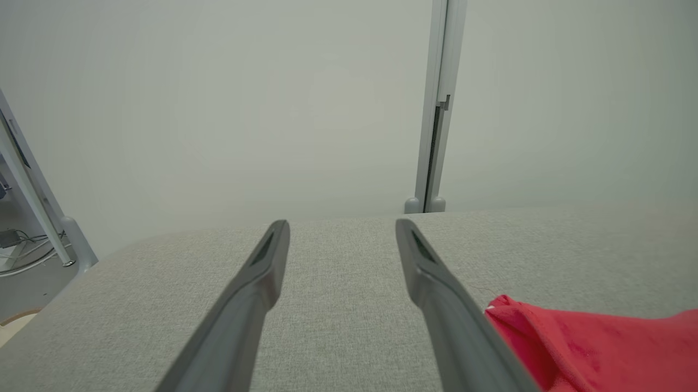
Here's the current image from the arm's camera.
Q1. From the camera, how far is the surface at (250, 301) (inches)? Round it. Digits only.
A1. 3

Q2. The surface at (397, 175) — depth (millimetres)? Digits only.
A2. 720

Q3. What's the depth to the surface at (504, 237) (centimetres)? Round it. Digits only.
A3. 34

